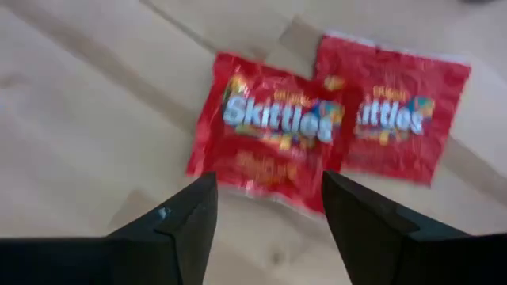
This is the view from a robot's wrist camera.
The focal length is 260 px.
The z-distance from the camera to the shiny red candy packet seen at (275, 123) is 14 cm.
